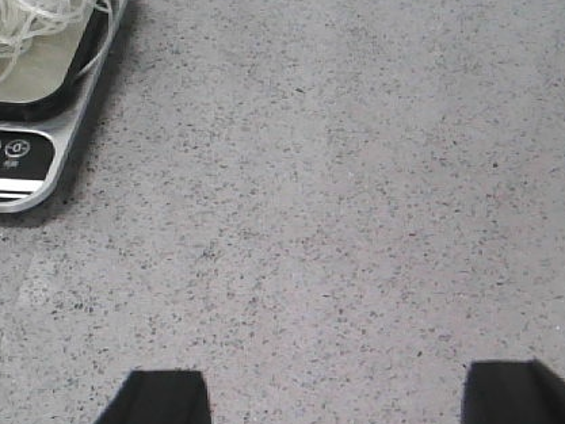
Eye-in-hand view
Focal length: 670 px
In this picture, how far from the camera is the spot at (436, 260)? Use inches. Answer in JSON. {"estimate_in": 13.1}
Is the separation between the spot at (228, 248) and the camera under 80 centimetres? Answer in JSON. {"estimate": true}
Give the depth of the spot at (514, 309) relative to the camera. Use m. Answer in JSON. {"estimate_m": 0.315}
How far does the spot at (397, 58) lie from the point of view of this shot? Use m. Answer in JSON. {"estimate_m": 0.438}
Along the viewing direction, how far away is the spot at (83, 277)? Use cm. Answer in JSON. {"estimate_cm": 32.6}
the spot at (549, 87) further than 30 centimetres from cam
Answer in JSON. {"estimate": true}
